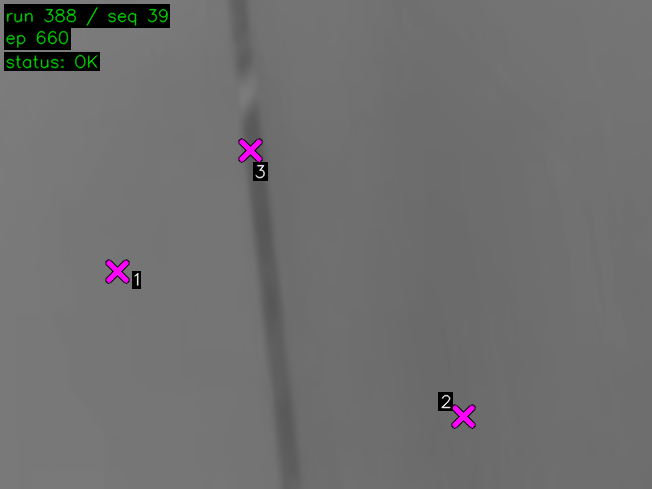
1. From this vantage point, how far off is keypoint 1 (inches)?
37.1
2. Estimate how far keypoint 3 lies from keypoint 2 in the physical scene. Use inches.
9.5
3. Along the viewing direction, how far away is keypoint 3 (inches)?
38.8
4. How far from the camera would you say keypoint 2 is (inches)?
34.7
